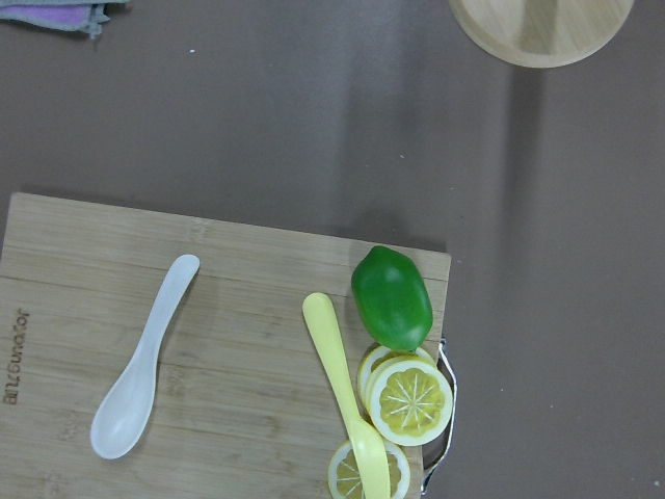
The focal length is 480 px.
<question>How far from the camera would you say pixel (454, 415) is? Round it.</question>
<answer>That's 36 centimeters.</answer>
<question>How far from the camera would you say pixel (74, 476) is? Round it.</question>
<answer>That's 35 centimeters.</answer>
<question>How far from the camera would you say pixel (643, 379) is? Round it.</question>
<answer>That's 36 centimeters.</answer>
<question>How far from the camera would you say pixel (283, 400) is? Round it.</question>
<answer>That's 35 centimeters.</answer>
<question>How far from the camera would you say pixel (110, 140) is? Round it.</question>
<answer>That's 37 centimeters.</answer>
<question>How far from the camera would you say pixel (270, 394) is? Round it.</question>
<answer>That's 35 centimeters.</answer>
